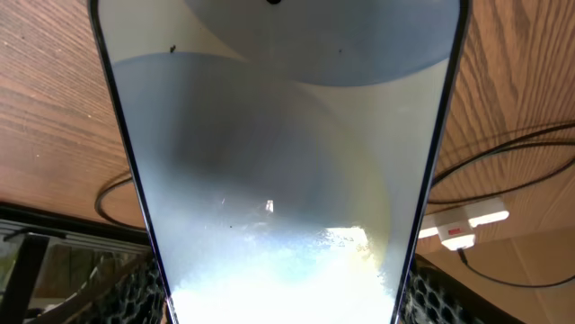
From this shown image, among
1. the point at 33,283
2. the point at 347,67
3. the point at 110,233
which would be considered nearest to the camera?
the point at 347,67

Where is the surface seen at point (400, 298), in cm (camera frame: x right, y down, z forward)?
(3.4, 4.1, 8.8)

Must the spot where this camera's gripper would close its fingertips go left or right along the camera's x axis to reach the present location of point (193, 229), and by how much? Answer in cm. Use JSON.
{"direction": "left", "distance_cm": 2.5}

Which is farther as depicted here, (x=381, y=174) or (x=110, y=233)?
(x=110, y=233)

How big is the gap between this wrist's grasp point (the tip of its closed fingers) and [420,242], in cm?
69.8

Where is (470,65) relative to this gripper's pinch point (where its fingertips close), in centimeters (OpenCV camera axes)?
(12.8, -10.2, 10.7)

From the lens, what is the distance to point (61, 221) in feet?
1.181

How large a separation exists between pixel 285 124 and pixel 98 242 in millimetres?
449

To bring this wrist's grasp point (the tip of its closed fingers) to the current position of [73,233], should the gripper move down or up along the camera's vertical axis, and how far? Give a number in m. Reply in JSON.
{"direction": "down", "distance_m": 0.057}

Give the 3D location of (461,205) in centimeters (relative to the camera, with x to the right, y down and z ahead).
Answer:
(28.3, 7.0, 47.4)

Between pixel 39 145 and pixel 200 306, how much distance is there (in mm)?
235

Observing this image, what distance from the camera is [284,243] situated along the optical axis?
0.082 meters

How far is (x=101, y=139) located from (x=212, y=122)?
0.217 meters

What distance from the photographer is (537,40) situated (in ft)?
0.622

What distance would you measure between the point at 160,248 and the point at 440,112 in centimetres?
8.1

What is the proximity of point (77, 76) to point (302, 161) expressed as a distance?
18.2 cm

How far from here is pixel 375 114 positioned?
0.066 metres

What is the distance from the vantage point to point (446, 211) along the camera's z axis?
0.487 meters

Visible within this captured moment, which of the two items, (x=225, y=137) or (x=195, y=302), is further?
(x=195, y=302)

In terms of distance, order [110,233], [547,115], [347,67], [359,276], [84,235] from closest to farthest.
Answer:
[347,67] < [359,276] < [547,115] < [84,235] < [110,233]

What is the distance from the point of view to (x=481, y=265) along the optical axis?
2.542ft

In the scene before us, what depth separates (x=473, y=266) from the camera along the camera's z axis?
2.565ft

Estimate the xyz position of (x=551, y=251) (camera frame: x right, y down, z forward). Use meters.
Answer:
(0.647, 0.219, 0.712)

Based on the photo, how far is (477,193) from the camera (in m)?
0.431

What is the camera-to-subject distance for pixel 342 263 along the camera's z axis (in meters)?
0.084

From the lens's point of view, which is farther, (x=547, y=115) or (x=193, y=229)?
(x=547, y=115)
